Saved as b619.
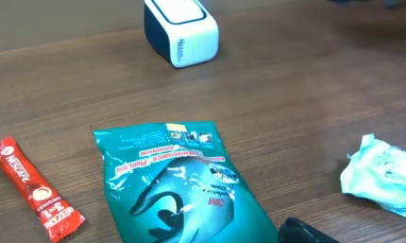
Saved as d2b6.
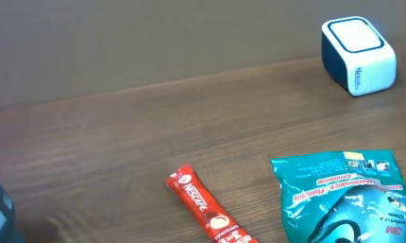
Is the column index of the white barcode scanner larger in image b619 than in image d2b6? No.
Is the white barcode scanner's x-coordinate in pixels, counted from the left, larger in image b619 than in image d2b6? No.
